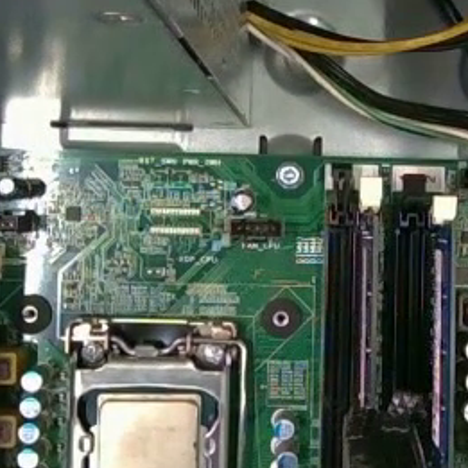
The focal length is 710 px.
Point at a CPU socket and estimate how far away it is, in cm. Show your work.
Pixel: (156, 386)
Edge pixels: (71, 431), (242, 433)
Size in the image = √((242 − 71)² + (433 − 431)²) = 171 px
Actual size ≈ 5.0 cm
Depth = focal length × actual size ÷ size in the image = 710 × 5.0 ÷ 171 = 20.8 cm
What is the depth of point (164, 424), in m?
0.208
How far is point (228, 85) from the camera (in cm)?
16.7
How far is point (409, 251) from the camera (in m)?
0.210
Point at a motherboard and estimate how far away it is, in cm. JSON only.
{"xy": [29, 350], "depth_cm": 21.3}
